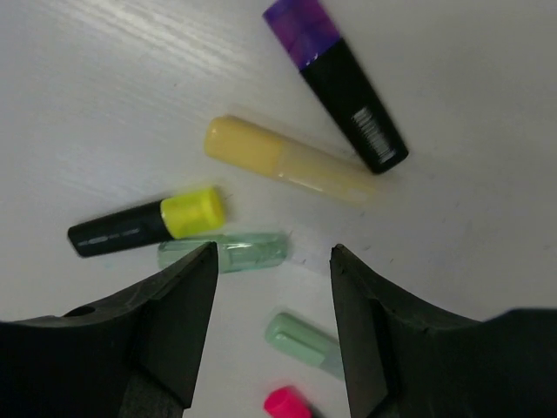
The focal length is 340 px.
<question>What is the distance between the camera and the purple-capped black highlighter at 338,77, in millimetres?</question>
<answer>Roughly 172 millimetres from the viewpoint.</answer>
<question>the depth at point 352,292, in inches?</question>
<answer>Roughly 4.0 inches from the viewpoint.</answer>
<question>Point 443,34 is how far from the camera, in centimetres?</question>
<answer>Around 17.3 centimetres.</answer>
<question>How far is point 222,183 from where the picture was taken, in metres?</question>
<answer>The camera is 0.212 metres from point 222,183.</answer>
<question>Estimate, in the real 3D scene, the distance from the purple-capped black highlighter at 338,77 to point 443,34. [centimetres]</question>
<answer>Approximately 5.9 centimetres.</answer>
